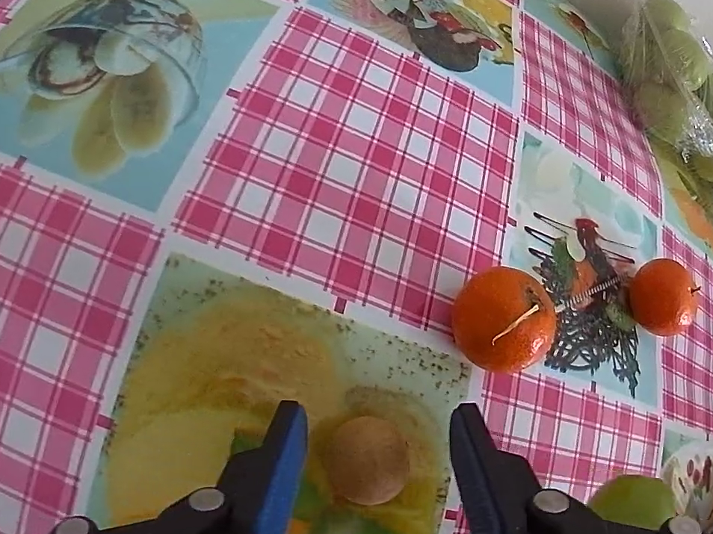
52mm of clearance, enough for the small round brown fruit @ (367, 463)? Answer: Yes.
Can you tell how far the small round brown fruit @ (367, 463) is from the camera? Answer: 120mm.
